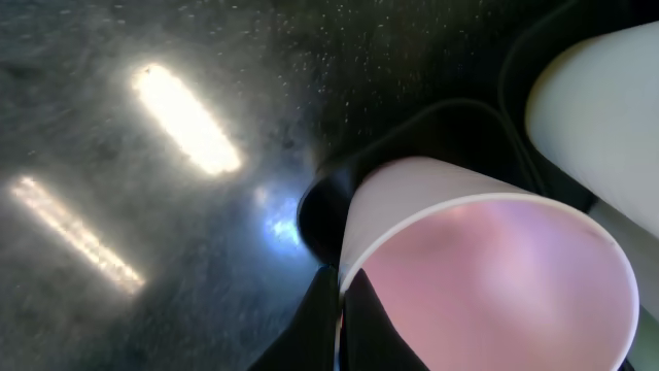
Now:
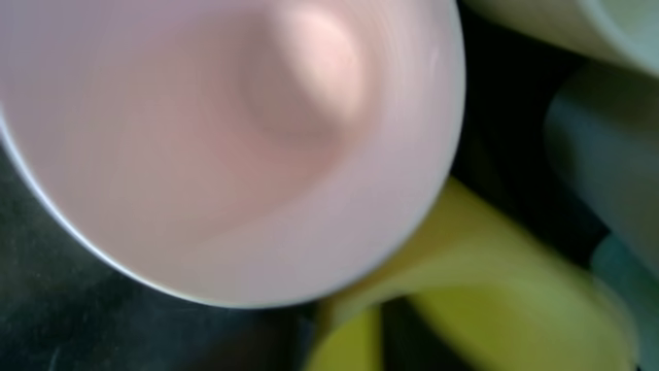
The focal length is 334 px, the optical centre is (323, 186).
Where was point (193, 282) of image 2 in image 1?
moved
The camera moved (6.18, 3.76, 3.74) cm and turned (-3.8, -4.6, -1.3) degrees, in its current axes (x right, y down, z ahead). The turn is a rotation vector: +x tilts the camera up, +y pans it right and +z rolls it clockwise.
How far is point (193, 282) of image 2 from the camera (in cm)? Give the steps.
Same point in image 1: it moved, so can't triangulate
Depth by eye ~ 7.2 cm
